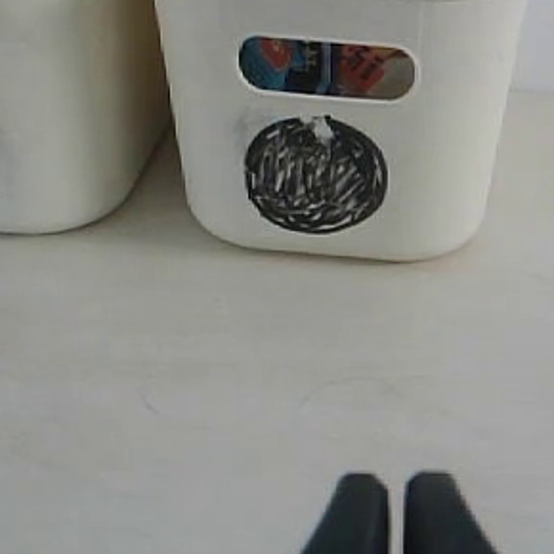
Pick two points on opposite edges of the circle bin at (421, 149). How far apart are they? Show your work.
Real span: about 15.6 cm
Opposite edges: (169, 64), (512, 64)
Apparent span = 512 - 169 = 343 px
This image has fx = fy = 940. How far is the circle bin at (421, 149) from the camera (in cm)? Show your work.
Depth = focal length * real span / apparent span = 940 * 15.6 / 343 = 42.8 cm
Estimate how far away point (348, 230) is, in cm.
45.9
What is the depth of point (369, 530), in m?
0.10
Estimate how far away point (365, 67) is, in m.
0.49
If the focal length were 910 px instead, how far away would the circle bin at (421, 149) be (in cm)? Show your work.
Depth = focal length * real span / apparent span = 910 * 15.6 / 343 = 41.4 cm
